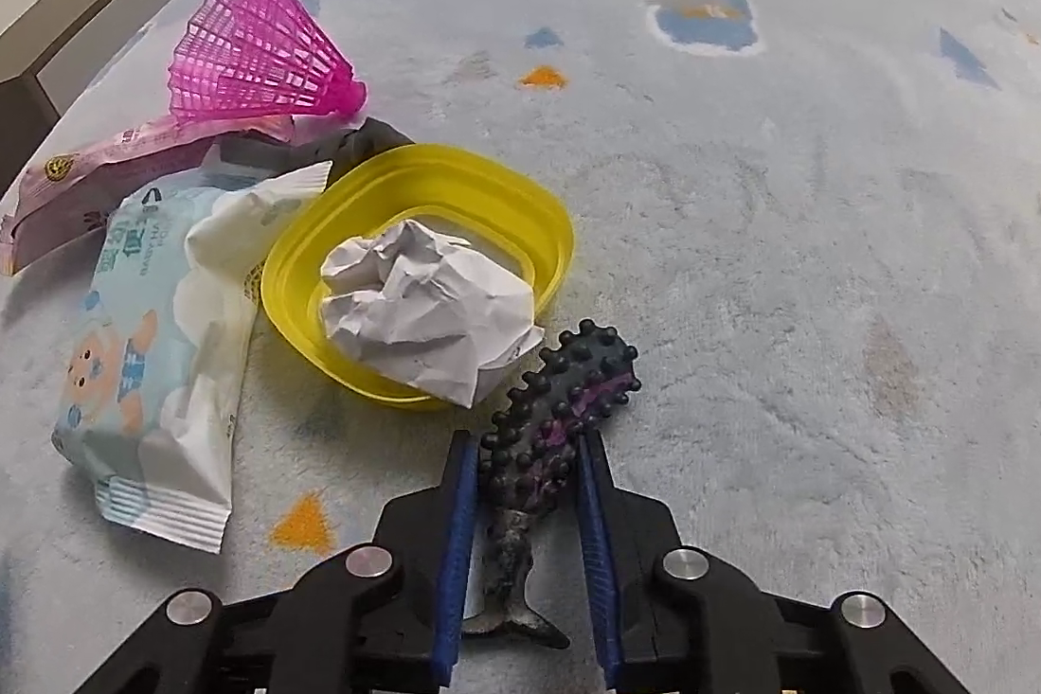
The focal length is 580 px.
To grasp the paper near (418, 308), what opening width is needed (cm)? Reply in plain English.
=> It measures about 3.3 centimetres.
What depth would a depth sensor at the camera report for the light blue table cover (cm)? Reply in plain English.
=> Maybe 14.2 centimetres.
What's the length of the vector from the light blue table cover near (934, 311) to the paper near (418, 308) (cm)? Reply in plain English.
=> roughly 14.5 centimetres
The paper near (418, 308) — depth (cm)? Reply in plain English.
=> Approximately 11.6 centimetres.
